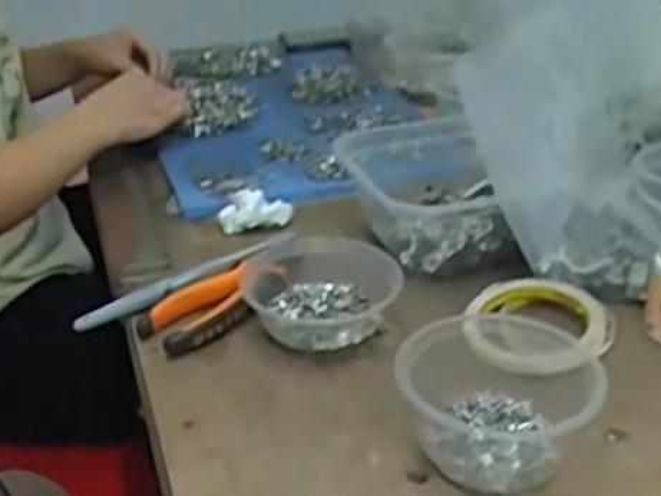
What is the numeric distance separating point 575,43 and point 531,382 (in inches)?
10.08

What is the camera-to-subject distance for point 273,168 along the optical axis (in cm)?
87.1

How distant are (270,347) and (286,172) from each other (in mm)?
297

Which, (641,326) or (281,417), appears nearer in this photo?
(281,417)

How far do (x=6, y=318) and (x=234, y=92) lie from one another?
0.358 m

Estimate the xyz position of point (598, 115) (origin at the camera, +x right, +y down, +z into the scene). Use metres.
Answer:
(0.213, -0.106, 0.694)

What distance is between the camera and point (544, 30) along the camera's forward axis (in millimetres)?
626

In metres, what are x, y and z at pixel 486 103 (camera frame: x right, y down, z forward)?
(0.114, -0.105, 0.635)

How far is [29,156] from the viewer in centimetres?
77.3

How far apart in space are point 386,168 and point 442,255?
215mm

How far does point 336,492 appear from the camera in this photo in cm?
49.2

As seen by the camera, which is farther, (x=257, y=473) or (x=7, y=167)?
(x=7, y=167)

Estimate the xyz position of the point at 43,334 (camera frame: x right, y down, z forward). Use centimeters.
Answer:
(-28.6, 8.7, 86.4)

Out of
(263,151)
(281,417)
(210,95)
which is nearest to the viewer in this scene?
(281,417)

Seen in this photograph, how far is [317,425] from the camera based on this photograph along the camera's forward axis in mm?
540

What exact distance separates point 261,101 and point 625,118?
43.7cm

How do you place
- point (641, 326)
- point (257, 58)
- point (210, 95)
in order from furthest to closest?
point (257, 58), point (210, 95), point (641, 326)

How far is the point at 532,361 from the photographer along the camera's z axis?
586 mm

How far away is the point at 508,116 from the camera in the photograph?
2.107 ft

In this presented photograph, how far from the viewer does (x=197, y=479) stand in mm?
507

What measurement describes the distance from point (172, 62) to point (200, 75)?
47mm

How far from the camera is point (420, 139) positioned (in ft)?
2.874
